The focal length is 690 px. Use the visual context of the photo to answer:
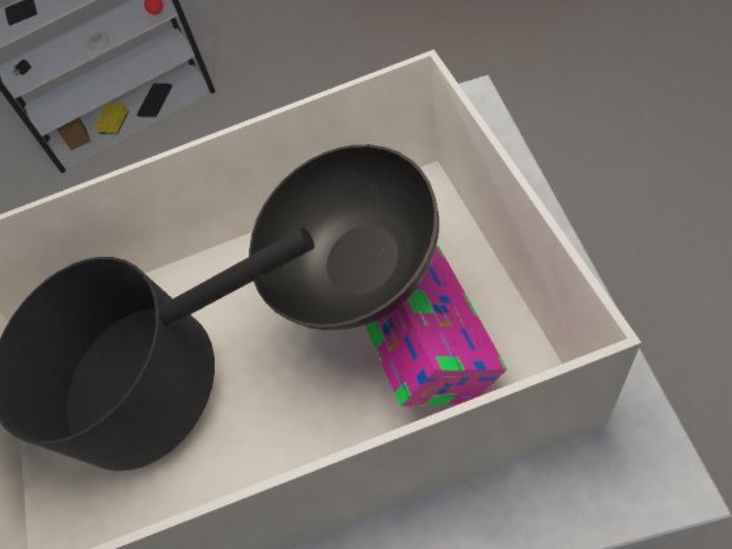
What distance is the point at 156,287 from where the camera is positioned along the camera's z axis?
0.673 meters

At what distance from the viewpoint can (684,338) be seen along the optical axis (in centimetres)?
160.1

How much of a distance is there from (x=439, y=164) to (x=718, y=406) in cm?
98.4

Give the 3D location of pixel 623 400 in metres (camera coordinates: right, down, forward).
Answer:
(0.254, 0.125, 0.697)

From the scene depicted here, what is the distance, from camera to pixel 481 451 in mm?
619

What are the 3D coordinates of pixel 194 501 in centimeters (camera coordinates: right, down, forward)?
(-17.7, 23.3, 69.0)

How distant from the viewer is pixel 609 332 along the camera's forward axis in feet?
1.896

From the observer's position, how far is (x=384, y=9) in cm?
242.8

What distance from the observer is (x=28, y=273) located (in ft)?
2.603

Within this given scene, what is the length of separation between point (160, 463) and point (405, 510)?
0.870 feet

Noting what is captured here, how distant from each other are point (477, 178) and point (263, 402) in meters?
0.340

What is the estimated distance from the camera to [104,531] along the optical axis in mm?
684

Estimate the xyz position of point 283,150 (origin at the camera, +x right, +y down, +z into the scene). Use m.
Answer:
(-0.096, -0.144, 0.792)

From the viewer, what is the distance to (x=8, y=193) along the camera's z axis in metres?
2.186

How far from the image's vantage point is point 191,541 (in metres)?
0.549

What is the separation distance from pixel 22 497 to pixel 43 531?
0.048m
